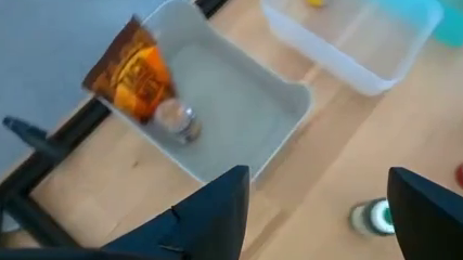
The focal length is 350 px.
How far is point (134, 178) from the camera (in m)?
0.39
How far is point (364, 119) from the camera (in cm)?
43.0
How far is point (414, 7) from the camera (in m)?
0.44
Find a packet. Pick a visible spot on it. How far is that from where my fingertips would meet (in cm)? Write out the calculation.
Where the fingertips would meet: at (317, 181), depth ~ 11.0 cm
Packet: at (128, 78), depth ~ 34.1 cm
Ahead = object depth - fingertip depth = 34.1 - 11.0 = 23.1 cm
Right of the fingertips ~ -16.3 cm
Down from the fingertips ~ -6.0 cm
Distance = sqrt(ahead**2 + right**2 + down**2) = sqrt(23.1**2 + (-16.3)**2 + (-6.0)**2) = 28.9 cm
